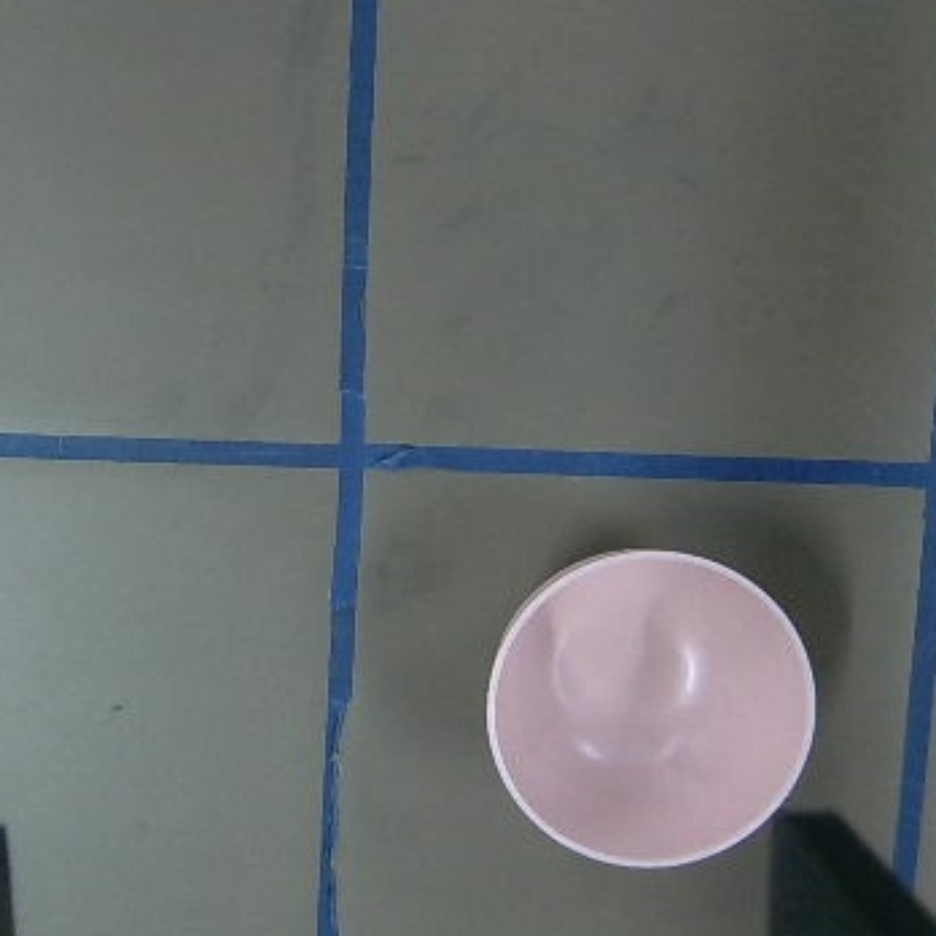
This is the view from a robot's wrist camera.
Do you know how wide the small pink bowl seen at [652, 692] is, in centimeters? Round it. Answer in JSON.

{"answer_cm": 12}

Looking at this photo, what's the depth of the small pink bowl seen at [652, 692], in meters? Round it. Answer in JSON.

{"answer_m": 0.51}

